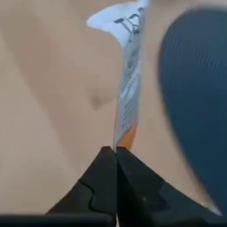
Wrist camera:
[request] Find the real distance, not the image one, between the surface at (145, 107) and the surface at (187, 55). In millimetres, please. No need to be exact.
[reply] About 111 millimetres
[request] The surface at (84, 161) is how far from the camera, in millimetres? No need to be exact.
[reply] About 213 millimetres
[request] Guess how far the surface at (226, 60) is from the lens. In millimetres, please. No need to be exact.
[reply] About 366 millimetres
